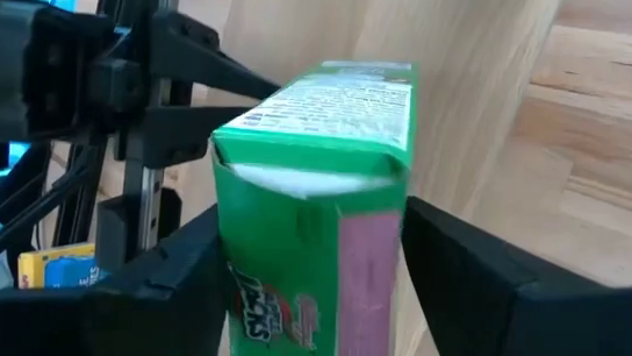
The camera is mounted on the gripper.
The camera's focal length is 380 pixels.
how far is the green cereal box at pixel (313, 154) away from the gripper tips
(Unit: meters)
0.042 meters
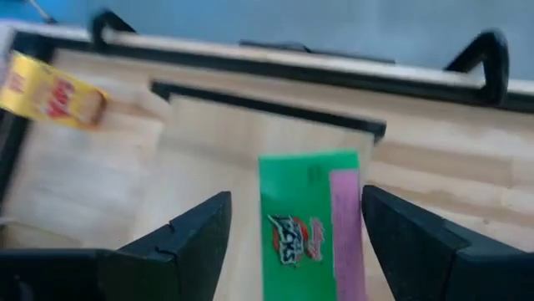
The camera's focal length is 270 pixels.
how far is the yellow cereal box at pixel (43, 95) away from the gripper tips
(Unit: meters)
0.424 meters
